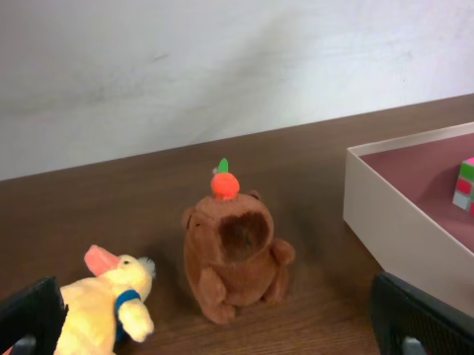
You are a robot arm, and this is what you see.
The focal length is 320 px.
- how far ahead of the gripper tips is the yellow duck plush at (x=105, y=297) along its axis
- 12 cm
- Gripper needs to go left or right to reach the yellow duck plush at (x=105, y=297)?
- Left
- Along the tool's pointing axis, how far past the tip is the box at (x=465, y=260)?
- 9 cm
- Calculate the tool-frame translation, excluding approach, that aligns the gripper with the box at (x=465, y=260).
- Right by 16 cm, down by 6 cm
